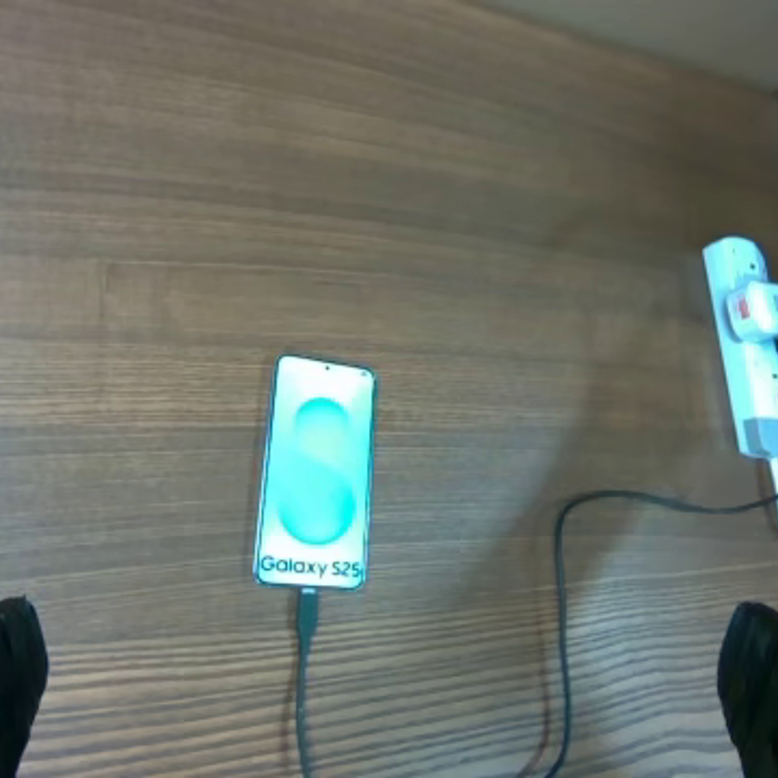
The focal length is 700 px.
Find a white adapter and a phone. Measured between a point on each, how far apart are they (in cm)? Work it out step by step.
White adapter: at (740, 284), depth ~ 63.9 cm
Phone: at (316, 472), depth ~ 44.4 cm
Gap in the image plane ~ 39.6 cm
Depth gap = 63.9 - 44.4 = 19.5 cm
Total distance = sqrt(gap in the image plane**2 + depth gap**2) = sqrt(39.6**2 + 19.5**2) = 44.1 cm
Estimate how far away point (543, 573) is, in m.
0.51
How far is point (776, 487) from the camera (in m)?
0.62
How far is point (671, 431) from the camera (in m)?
0.59
